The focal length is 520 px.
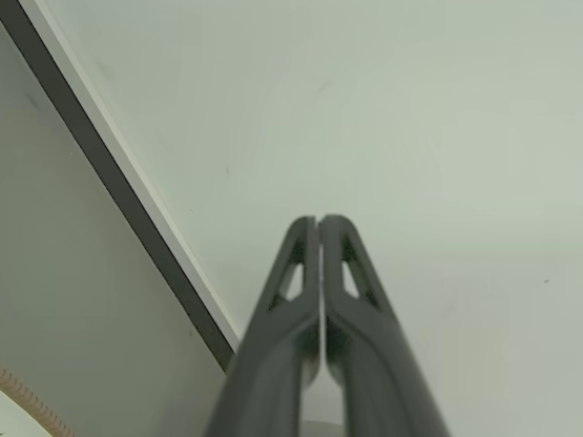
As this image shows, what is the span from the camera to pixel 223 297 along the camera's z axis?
0.90 m

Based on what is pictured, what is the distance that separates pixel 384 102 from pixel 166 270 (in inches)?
17.93

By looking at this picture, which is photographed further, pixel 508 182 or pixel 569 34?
pixel 508 182

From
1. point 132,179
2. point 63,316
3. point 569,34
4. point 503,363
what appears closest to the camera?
point 569,34

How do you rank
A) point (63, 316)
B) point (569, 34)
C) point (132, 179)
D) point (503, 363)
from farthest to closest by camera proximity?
point (503, 363) > point (132, 179) > point (63, 316) > point (569, 34)

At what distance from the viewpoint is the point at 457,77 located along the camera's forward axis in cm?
63.3

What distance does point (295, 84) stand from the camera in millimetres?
668

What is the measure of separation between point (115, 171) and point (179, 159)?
0.10 m

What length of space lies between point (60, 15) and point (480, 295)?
73.4 cm

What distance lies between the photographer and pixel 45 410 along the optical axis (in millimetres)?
448

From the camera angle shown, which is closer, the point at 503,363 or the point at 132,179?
the point at 132,179

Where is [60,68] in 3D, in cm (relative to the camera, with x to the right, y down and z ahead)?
(-31.2, -20.3, 69.3)

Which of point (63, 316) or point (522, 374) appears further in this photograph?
point (522, 374)

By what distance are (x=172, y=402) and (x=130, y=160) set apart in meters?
0.39

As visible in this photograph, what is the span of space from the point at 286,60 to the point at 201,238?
1.072 ft

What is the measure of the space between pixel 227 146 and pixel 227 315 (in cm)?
32.5

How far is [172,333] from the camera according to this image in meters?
0.88

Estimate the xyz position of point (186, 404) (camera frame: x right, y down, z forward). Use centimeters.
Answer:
(-17.1, 30.7, 86.3)

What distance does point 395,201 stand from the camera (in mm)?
743

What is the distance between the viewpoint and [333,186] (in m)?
0.74

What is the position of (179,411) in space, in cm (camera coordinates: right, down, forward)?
(-17.9, 31.0, 84.4)

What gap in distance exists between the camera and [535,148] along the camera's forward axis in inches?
26.31

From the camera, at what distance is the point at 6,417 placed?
443mm
